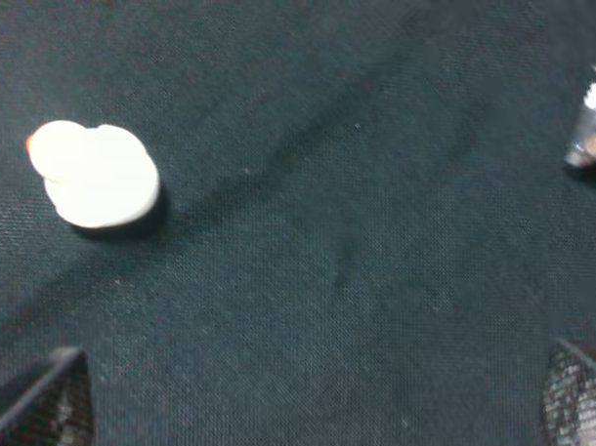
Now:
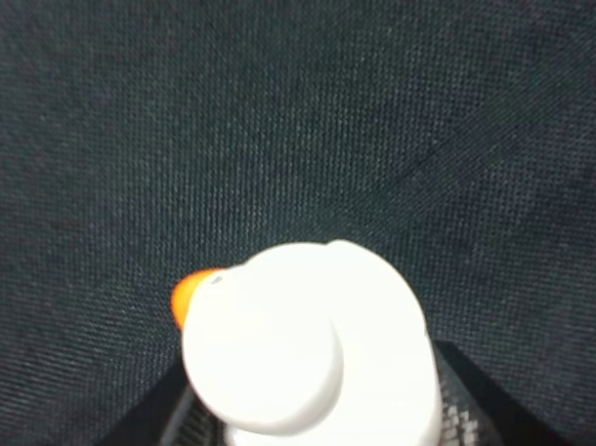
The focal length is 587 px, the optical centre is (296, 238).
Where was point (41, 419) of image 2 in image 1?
out of view
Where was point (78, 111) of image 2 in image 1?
out of view
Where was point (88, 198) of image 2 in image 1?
out of view
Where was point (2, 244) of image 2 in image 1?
out of view
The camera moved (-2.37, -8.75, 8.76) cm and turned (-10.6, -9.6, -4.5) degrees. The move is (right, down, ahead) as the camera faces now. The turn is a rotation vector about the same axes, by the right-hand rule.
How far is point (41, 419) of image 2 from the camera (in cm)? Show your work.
Same point in image 1: out of view, so can't triangulate
Depth ≈ 20.1 cm
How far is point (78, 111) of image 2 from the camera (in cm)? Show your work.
Same point in image 1: out of view, so can't triangulate
Depth ≈ 18.7 cm
